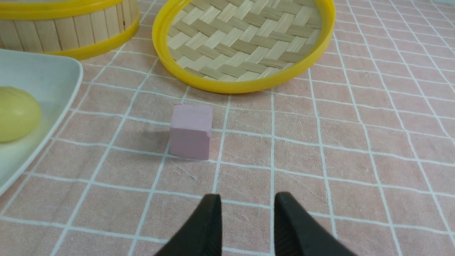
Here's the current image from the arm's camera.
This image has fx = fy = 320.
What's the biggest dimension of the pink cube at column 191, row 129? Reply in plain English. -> 0.048 meters.
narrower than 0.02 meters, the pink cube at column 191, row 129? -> no
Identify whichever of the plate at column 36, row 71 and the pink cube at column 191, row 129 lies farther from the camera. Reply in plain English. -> The plate lies farther out.
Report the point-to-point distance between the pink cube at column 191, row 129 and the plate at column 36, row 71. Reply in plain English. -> Best guess: 0.194 meters.
